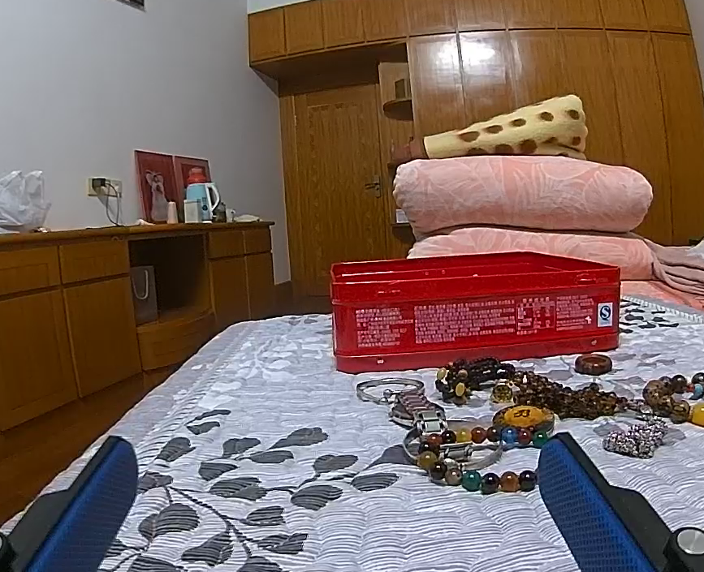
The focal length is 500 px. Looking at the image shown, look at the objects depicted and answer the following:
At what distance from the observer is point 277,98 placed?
434.4 centimetres

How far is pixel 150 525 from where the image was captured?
0.167 meters

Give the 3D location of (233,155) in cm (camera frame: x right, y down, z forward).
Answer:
(-89.0, -98.9, 360.7)

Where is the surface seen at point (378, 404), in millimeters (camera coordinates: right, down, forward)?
(17, 74, 305)

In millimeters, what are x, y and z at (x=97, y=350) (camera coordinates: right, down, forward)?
(-954, 242, 1693)

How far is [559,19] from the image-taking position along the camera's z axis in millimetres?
3126

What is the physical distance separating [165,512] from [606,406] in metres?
0.234

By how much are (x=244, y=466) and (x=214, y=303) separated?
2.361m

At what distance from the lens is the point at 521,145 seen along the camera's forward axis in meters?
1.178

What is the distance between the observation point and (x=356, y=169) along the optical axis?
4.187m

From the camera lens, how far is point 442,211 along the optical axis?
119.6cm

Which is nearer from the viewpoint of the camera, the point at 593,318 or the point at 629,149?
the point at 593,318

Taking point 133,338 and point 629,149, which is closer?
point 133,338

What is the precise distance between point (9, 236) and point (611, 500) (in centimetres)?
167.7

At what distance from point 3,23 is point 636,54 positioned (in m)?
3.970

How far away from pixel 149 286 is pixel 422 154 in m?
1.373

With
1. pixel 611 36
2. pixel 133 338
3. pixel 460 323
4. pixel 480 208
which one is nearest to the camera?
pixel 460 323

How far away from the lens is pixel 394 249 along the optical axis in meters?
4.156

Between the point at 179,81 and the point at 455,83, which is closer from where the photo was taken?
the point at 179,81

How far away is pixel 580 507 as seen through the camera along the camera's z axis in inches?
3.43

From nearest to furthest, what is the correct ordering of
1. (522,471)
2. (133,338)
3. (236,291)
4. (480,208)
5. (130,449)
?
(130,449) → (522,471) → (480,208) → (133,338) → (236,291)

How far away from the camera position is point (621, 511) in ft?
0.249

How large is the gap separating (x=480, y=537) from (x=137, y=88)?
2976 mm
